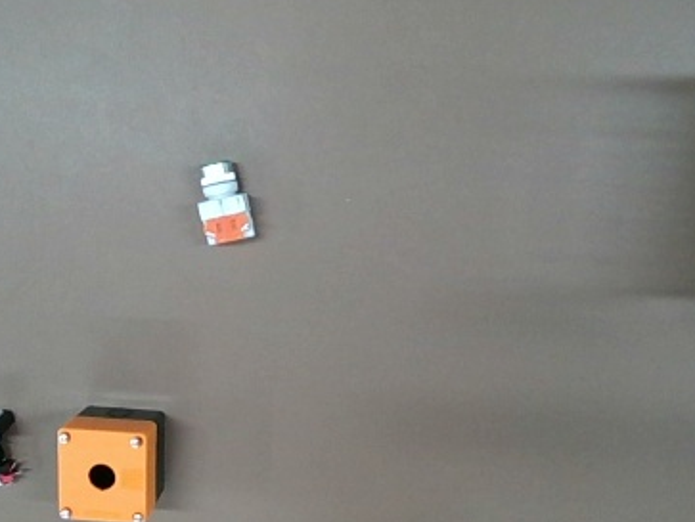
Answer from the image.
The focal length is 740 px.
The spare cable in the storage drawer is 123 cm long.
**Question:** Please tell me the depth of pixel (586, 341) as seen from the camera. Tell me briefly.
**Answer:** Pixel (586, 341) appears at a camera distance of 24.5 inches.

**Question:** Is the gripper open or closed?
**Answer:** The gripper's fingers aren't clearly visible, so I can't tell whether it's open or closed.

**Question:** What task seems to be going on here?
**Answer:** It may be the assembly of a push-button or switch station, though nothing is being handled in view.

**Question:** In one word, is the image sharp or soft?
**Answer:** Soft

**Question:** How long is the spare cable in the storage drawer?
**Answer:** The spare cable in the storage drawer is 123 cm long.

